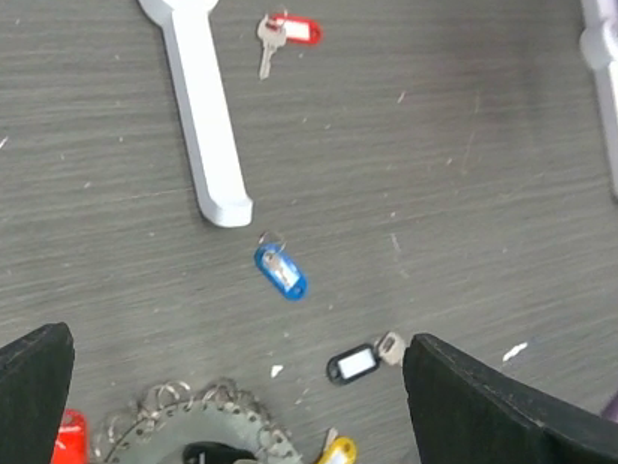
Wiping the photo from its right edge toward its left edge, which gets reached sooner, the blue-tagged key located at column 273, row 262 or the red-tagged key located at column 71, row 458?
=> the blue-tagged key
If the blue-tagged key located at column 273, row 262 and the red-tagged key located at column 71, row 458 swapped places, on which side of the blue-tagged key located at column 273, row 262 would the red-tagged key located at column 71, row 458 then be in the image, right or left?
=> right
